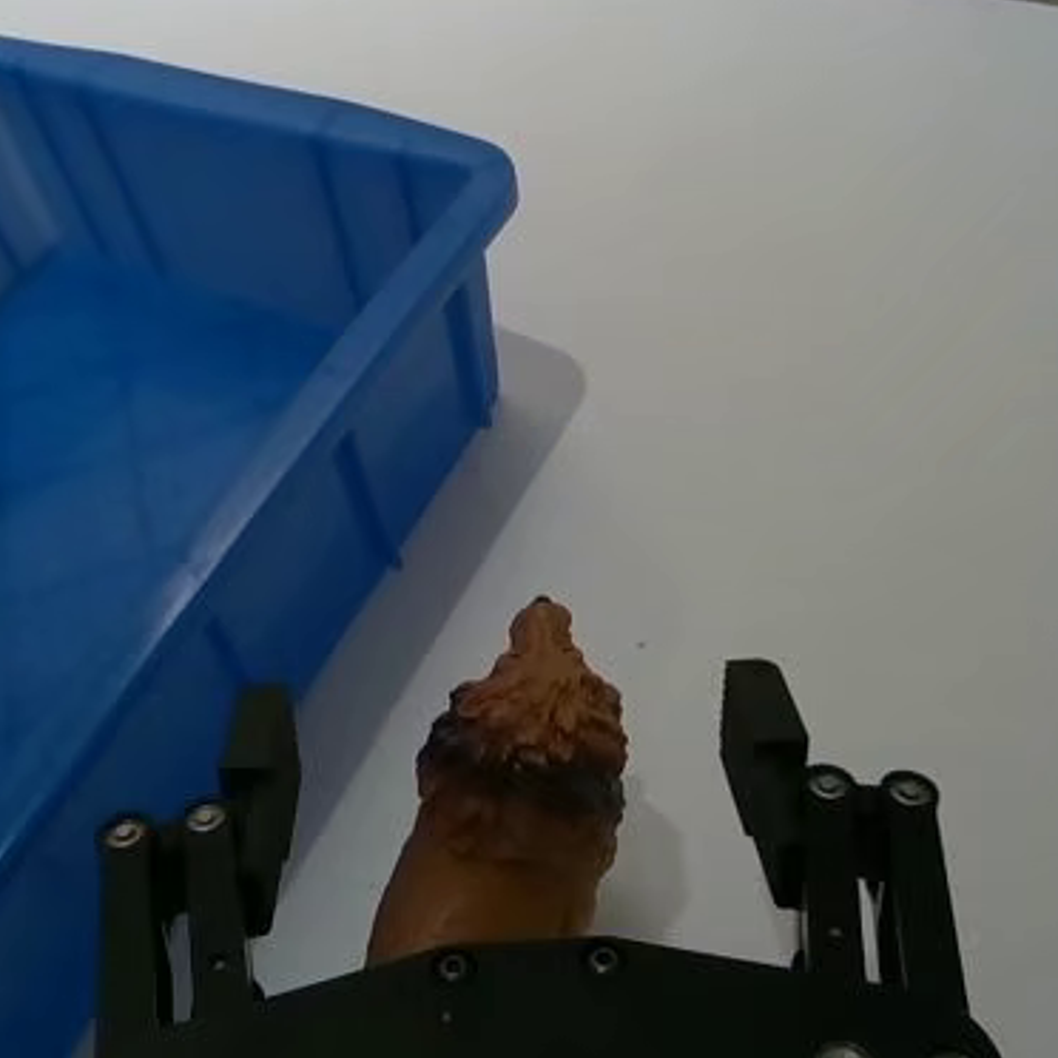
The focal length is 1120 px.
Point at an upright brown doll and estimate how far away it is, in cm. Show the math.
Location: (507, 840)
Edge pixels: (415, 767), (621, 822)
Span in pixels = sqrt((621 - 415)^2 + (822 - 767)^2) = 213 px
True span: about 3.2 cm
Distance = focal length * true span / span in pixels = 1120 * 3.2 / 213 = 16.8 cm
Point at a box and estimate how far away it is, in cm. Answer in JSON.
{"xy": [228, 115], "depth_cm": 27.0}
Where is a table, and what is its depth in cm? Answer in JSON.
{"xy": [994, 317], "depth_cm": 29.3}
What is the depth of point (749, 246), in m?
0.322
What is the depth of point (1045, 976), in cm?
19.3
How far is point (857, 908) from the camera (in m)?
0.132
